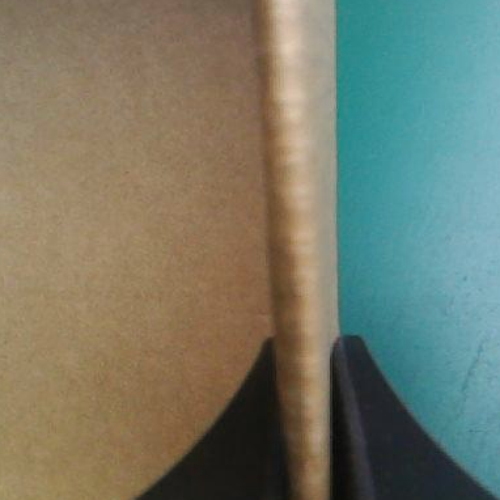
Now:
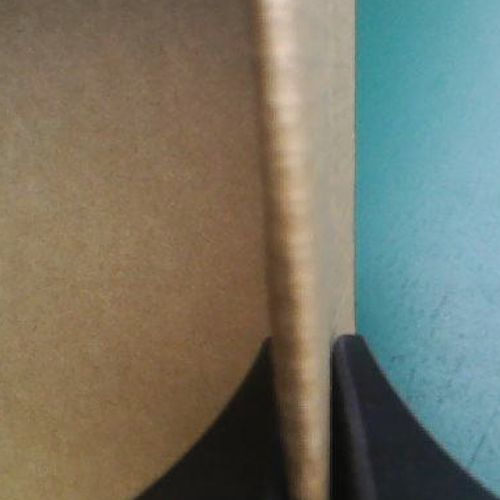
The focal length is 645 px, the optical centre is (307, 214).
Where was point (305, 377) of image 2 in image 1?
moved
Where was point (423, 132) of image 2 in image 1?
[379, 155]
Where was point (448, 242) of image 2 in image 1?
[403, 258]
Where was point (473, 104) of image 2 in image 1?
[426, 125]
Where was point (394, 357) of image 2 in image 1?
hidden
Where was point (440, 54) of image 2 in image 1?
[395, 79]
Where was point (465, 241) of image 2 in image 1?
[419, 257]
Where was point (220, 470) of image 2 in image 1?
on the gripper
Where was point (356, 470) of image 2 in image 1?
on the gripper
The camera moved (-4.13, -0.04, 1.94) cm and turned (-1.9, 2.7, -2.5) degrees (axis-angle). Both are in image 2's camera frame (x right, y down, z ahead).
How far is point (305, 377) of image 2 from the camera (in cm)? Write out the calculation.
Match in image 1: it moved, so can't triangulate
Depth by eye: about 8.8 cm
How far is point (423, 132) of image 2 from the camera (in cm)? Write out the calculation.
Match in image 1: (379, 155)
Lens distortion: small
Corrected for the turn = (379, 155) rotated by (1.9, -2.7, 2.5) degrees = (352, 136)
Disparity in x = 352 - 423 = -71 px
Pixels from centre = 352 - 307 = 45 px
Depth = (focal length * move right - pixels from centre * move ahead) / disparity = (645 * (-4.13) - 45 * 1.94) / (-71) = (-2663.85 - 87.3) / (-71) = -2751.15 / (-71) = 38.7 cm
